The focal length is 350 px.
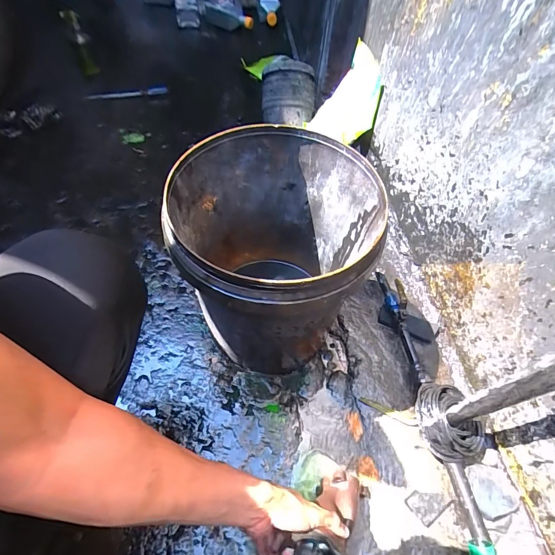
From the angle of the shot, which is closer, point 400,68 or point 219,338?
point 219,338

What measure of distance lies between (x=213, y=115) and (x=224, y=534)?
44.28 inches

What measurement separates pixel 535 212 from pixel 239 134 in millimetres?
458

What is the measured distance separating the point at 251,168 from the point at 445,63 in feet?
1.39

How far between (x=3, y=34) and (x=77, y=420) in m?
1.30

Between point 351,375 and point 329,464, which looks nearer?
point 329,464

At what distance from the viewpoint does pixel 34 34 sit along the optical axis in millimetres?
1085

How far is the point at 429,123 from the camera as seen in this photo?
0.71 meters

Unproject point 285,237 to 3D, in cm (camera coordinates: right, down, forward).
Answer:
(1.7, -8.4, 72.9)

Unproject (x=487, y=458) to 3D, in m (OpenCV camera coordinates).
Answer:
(0.378, 0.326, 0.624)

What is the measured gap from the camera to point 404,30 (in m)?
0.73

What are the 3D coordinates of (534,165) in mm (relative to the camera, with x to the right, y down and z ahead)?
(372, -163, 503)

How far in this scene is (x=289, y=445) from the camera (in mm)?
623

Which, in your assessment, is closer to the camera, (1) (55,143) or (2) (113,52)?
(1) (55,143)

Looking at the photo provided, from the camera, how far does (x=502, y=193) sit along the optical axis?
1.837 ft

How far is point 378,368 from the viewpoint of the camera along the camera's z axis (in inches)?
27.57

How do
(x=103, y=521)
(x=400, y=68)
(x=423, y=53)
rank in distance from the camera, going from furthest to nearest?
(x=400, y=68)
(x=423, y=53)
(x=103, y=521)

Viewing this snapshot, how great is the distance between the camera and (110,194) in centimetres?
88.9

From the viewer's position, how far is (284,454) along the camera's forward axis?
2.015ft

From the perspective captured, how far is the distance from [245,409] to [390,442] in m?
0.27

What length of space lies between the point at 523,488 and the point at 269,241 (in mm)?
624

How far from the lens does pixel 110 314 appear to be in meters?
0.34

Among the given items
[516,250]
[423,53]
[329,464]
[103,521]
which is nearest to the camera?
[103,521]
